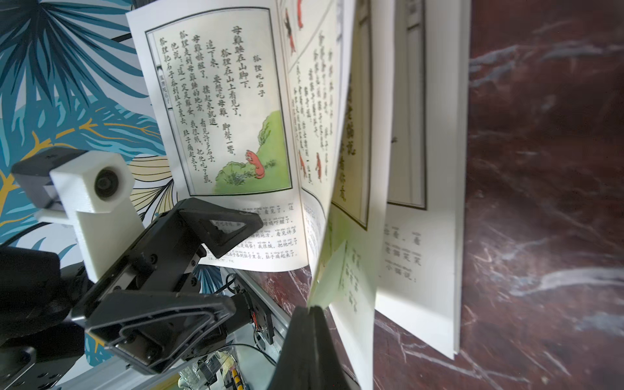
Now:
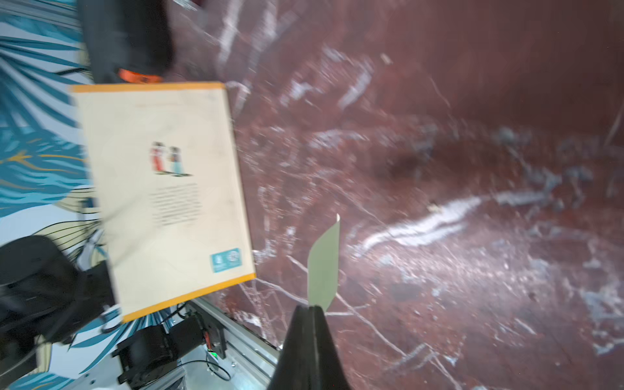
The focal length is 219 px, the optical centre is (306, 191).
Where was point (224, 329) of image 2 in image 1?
[272, 314]
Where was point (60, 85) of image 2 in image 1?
[119, 52]
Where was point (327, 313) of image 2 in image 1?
[422, 355]
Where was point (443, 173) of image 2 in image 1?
out of view
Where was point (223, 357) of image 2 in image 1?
[271, 342]
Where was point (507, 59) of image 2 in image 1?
out of view
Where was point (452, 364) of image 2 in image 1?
out of view
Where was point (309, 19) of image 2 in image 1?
out of view
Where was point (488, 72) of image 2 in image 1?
out of view
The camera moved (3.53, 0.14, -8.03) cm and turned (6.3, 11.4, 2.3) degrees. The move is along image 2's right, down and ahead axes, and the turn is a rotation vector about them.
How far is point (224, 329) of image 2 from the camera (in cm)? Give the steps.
Same point in image 1: (272, 314)
Lens distortion: small, but non-square pixels can throw off triangulation
Depth by eye ≈ 44.3 cm
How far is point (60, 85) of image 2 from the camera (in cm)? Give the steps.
Same point in image 1: (119, 52)
Lens distortion: small, but non-square pixels can throw off triangulation
Depth by eye ≈ 58.5 cm
